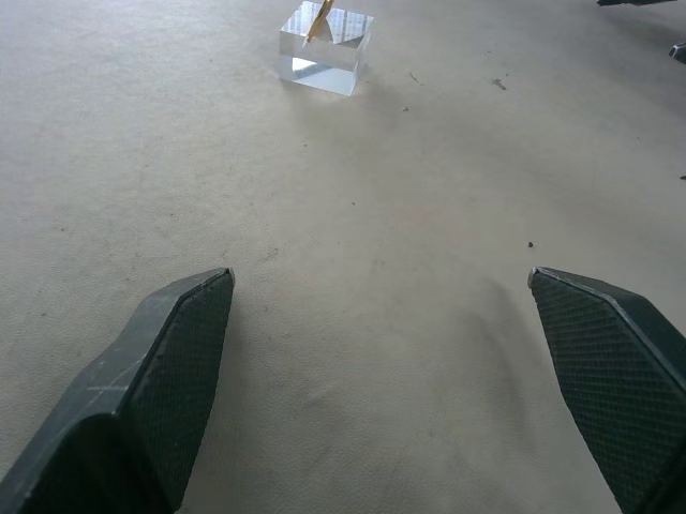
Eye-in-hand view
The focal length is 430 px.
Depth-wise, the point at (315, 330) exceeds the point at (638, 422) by 1.5 inches.
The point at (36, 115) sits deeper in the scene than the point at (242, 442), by 1.7 inches.
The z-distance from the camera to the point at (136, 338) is 2.6 inches.
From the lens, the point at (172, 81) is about 5.9 inches away.
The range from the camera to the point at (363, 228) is 4.8 inches.
